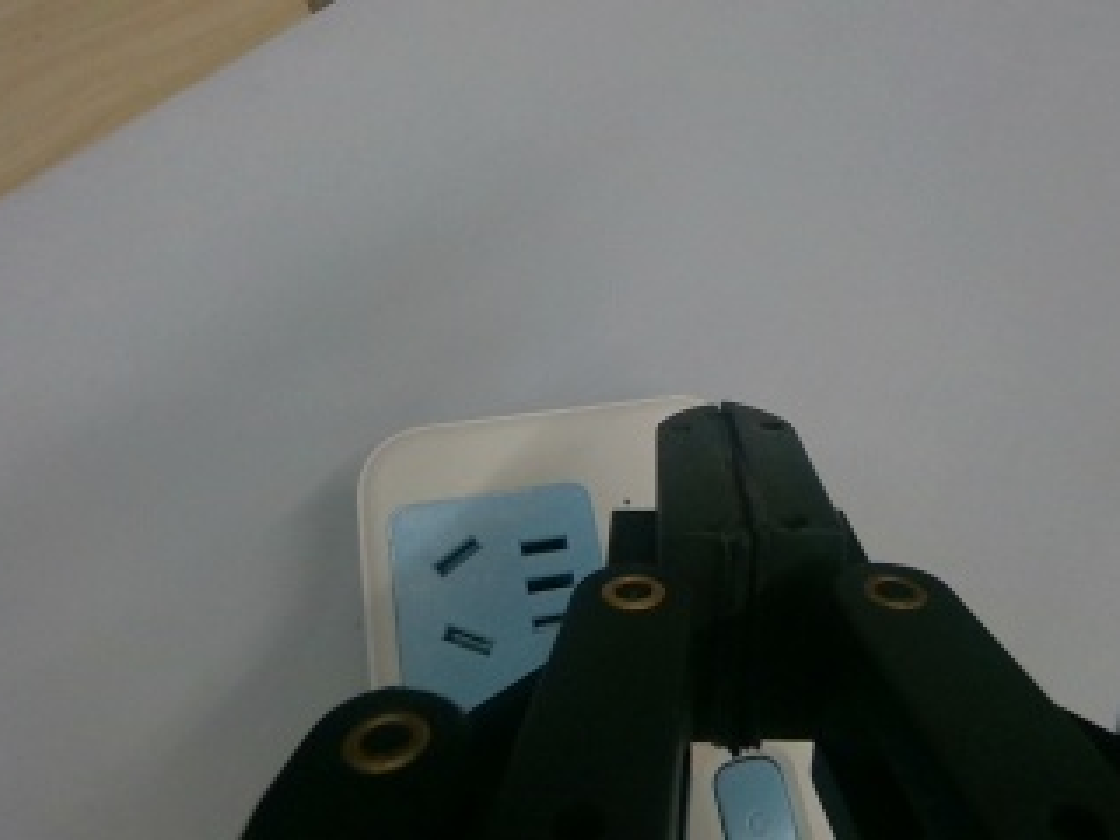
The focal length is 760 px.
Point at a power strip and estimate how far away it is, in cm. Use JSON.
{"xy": [432, 463], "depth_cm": 13.0}
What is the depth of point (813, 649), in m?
0.078
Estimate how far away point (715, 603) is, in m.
0.079
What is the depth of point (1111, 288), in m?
0.218
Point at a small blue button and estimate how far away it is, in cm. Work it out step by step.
Location: (754, 803)
Endpoints: (715, 798), (789, 798)
Span in pixels = 789 - 715 = 74 px
True span ≈ 1.1 cm
Distance = focal length · true span / span in pixels = 760 · 1.1 / 74 = 11.3 cm
